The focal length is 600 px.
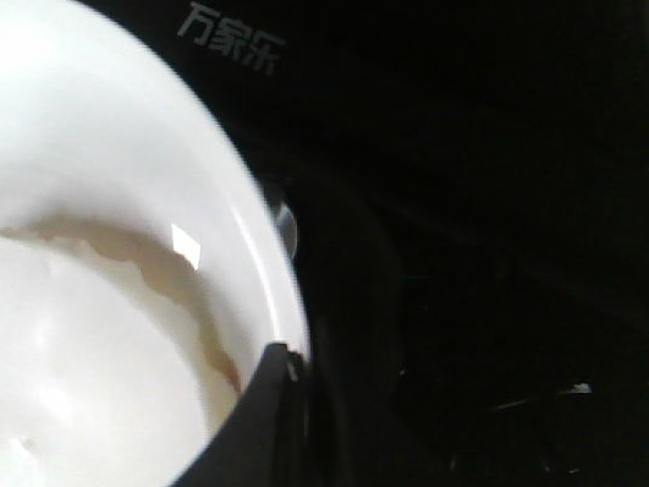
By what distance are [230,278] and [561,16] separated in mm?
163

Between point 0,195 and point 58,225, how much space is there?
0.64 inches

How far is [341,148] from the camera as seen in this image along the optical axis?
0.223 meters

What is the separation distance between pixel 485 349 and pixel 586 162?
0.236ft

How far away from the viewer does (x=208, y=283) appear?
0.120 metres

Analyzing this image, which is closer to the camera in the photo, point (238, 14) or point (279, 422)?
point (279, 422)

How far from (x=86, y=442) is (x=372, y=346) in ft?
0.393

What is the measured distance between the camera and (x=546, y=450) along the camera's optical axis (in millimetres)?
207

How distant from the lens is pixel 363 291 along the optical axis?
0.221 m

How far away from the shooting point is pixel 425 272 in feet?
0.712

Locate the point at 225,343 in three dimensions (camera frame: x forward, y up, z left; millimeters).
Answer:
(119, -20, 20)

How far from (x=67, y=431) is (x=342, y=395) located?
6.2cm

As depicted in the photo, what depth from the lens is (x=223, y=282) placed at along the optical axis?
4.63 inches

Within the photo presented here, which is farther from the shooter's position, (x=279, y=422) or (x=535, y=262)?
(x=535, y=262)

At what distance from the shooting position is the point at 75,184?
12.7cm

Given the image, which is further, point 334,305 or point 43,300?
point 334,305

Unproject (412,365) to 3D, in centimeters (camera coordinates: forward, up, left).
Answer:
(21.7, -4.3, -3.1)

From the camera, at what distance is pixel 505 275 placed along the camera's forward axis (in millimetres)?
212

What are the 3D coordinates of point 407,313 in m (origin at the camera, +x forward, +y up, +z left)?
(0.218, -0.025, -0.030)

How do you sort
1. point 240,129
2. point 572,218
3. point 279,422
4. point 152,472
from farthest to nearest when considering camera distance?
1. point 240,129
2. point 572,218
3. point 152,472
4. point 279,422

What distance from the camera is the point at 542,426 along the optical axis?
0.207 meters

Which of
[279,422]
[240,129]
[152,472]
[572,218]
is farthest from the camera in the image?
[240,129]
